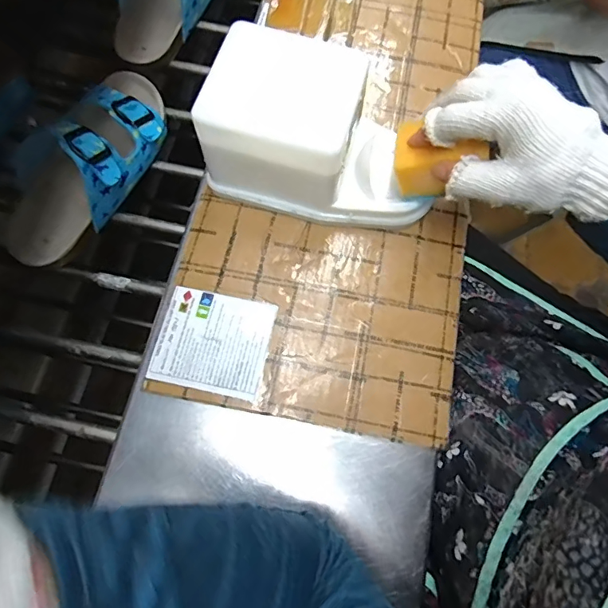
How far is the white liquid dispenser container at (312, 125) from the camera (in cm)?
37.5
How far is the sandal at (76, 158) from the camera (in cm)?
43.5
